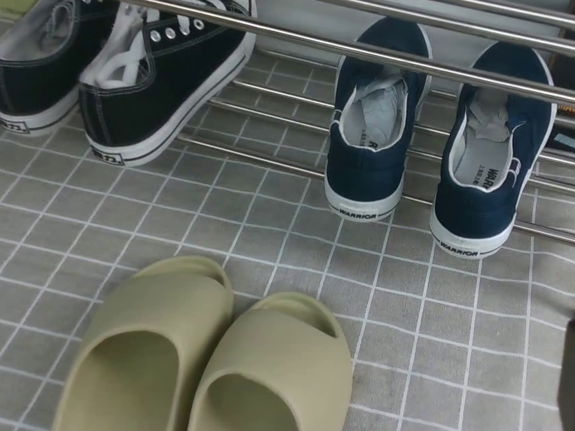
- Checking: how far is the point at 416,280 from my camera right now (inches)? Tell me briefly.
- Approximately 23.4 inches.
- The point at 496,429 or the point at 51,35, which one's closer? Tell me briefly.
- The point at 496,429, I think.
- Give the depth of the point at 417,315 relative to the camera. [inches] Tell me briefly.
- The point at 417,315 sits about 22.4 inches away.
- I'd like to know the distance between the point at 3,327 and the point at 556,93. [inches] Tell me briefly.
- About 19.6 inches, straight-line.
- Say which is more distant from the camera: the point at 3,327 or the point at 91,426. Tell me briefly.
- The more distant is the point at 3,327.
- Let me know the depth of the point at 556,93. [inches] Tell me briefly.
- It's 16.9 inches away.
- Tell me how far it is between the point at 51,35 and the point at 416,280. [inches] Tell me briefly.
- Close to 16.4 inches.
